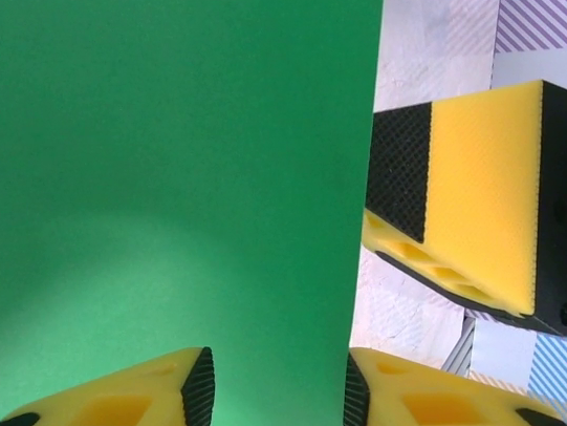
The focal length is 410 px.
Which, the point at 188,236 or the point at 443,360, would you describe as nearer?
the point at 188,236

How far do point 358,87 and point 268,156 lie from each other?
28 millimetres

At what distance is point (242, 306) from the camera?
0.383 ft

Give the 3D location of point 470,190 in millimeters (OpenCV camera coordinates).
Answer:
(41, -5, 90)

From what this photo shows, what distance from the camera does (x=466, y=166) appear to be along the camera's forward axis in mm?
90

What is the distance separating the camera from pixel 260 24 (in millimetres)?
101

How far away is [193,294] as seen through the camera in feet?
0.382

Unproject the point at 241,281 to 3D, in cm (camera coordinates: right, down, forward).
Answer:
(-1.2, 1.9, 11.6)

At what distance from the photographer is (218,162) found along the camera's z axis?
0.360 ft

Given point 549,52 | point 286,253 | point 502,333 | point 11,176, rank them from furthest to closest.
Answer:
point 502,333, point 549,52, point 286,253, point 11,176

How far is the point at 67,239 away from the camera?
0.322 ft

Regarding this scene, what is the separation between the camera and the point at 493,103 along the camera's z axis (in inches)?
3.68

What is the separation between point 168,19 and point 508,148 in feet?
0.283

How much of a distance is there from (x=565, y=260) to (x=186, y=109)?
0.338ft

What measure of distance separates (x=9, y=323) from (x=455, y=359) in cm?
53.6

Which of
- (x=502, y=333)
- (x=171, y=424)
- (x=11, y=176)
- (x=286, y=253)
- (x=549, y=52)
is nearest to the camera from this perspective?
(x=171, y=424)

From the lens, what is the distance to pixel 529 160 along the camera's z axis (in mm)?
98

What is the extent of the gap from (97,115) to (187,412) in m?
0.069

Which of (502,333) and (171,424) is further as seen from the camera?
(502,333)

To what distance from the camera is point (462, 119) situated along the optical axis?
8.9cm

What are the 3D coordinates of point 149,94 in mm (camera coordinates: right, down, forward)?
(-33, -29, 102)

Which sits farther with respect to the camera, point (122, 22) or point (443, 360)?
point (443, 360)

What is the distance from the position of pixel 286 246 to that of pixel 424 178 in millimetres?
40
